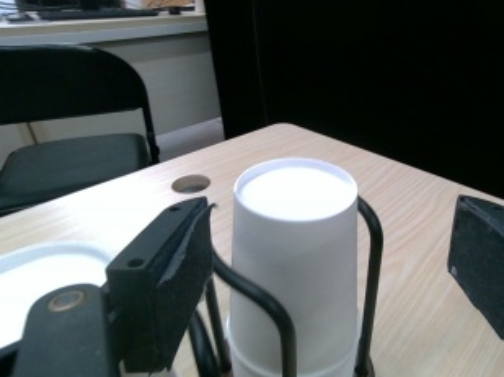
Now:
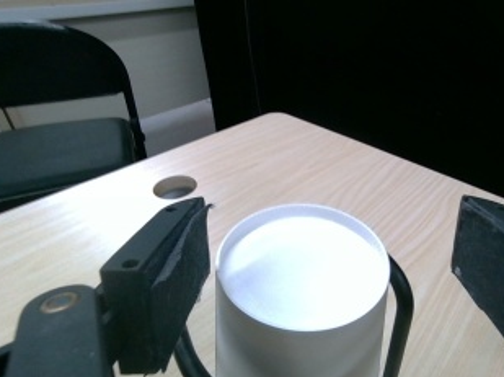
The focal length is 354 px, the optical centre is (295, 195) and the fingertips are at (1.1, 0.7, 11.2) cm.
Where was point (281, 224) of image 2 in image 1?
[281, 172]
